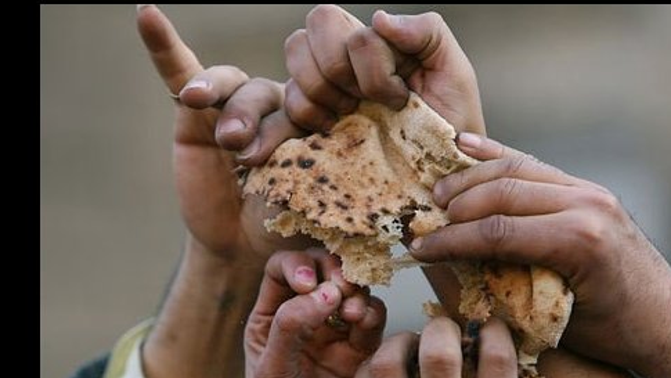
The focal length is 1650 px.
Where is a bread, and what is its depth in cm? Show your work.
Location: (393, 198)
Opposite edges: (288, 140), (559, 334)
Apparent span = sqrt((559 - 288)^2 + (334 - 140)^2) = 333 px
Real span: about 19.0 cm
Distance from the camera = focal length * real span / apparent span = 1650 * 19.0 / 333 = 94.1 cm
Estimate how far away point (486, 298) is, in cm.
93.0
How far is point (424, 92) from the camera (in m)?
0.957
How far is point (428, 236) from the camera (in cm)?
92.3
